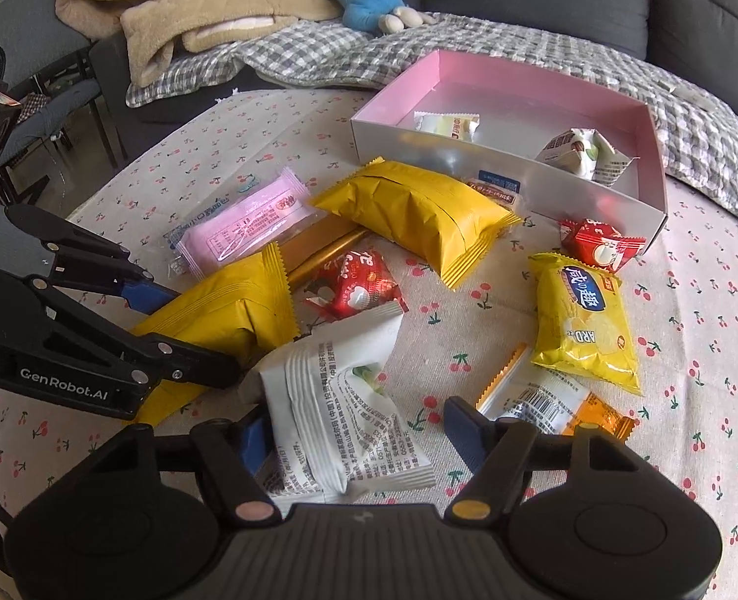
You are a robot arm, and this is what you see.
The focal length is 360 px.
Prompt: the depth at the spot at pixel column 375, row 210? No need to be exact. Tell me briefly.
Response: 21 centimeters or so.

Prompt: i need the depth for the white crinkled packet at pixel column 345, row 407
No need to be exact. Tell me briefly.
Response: Maybe 12 centimeters.

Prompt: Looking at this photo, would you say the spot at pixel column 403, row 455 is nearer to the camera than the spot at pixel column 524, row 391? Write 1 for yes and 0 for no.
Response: 1

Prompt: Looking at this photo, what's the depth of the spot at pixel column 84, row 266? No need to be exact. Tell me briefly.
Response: Roughly 15 centimeters from the viewpoint.

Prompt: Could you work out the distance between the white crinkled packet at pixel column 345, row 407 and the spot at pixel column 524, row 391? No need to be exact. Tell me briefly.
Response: ~9 centimeters

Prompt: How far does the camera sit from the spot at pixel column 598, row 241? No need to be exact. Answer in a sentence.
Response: It's about 18 centimeters away.

